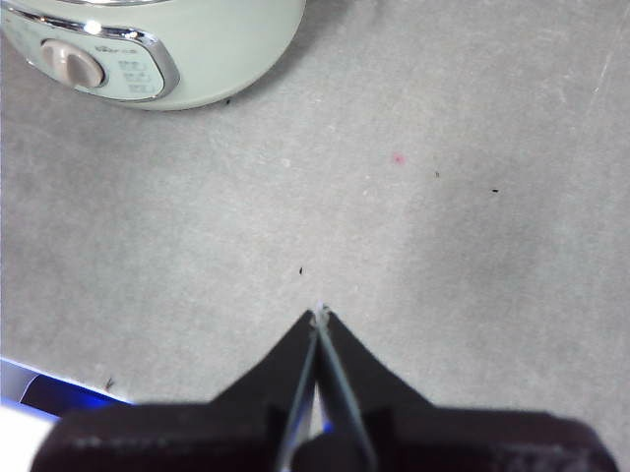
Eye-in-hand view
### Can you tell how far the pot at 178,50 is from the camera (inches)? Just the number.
12

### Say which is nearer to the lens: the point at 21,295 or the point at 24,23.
point at 24,23

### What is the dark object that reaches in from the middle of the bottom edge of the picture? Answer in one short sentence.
It is a gripper.

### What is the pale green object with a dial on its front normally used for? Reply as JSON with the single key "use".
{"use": "cooking food"}

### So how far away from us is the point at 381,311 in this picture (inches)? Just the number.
14

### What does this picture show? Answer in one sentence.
A mostly bare grey surface with a few small dark specks and a reddish spot, a pale green electric pot at the top left, and a dark gripper at the bottom.

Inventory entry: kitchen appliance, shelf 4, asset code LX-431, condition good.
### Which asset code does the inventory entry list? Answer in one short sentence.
The asset code is LX-431.

